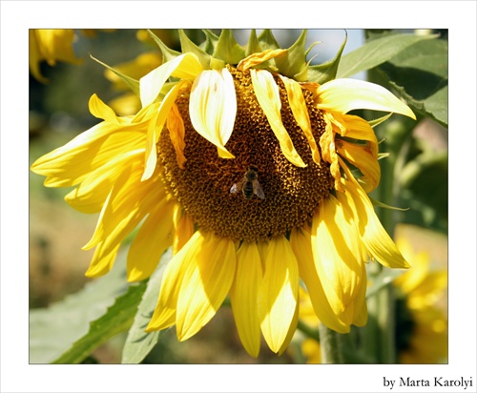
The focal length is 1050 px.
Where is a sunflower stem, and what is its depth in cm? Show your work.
Position in the image: (331, 345)
Edges: (322, 323), (337, 363)
Span in the image = √((337 - 322)² + (363 - 323)²) = 43 px
Real span ≈ 2.9 cm
Distance from the camera = focal length · real span / span in the image = 1050 · 2.9 / 43 = 70.8 cm
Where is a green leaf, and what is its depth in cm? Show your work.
Position in the image: (143, 318)
Edges: (132, 362), (169, 249)
Span in the image = √((169 - 132)² + (362 - 249)²) = 119 px
Real span ≈ 7.8 cm
Distance from the camera = focal length · real span / span in the image = 1050 · 7.8 / 119 = 68.8 cm
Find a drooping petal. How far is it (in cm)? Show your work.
Position in the image: (337, 256)
Edges: (329, 196), (346, 323)
Span in the image = √((346 - 329)² + (323 - 196)²) = 128 px
Real span ≈ 7.7 cm
Distance from the camera = focal length · real span / span in the image = 1050 · 7.7 / 128 = 63.2 cm
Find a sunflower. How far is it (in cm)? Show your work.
Position in the image: (236, 188)
Edges: (81, 134), (407, 265)
Span in the image = √((407 - 81)² + (265 - 134)²) = 351 px
Real span ≈ 21.7 cm
Distance from the camera = focal length · real span / span in the image = 1050 · 21.7 / 351 = 64.9 cm
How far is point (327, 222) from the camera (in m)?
0.647
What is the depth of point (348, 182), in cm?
63.6
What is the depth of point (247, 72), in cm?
63.2
